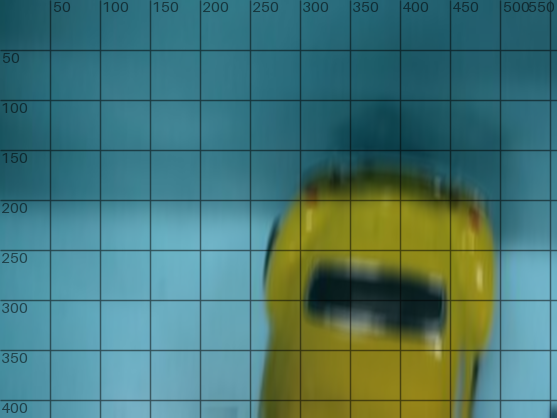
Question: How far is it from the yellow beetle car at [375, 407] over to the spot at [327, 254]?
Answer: I'd say 2.9 cm.

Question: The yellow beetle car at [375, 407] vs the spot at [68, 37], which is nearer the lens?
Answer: Pretty sure it's the yellow beetle car at [375, 407].

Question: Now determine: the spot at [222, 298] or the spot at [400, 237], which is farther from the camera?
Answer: I think the spot at [222, 298].

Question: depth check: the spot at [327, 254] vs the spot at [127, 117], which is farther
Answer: Farther: the spot at [127, 117]

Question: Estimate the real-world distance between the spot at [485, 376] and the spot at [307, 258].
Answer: Approximately 6.5 cm.

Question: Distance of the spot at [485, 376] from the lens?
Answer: It's 18.6 cm away.

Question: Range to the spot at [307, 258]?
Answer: I'd estimate 14.9 cm.

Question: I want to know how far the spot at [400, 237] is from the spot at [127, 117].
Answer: ~7.1 cm

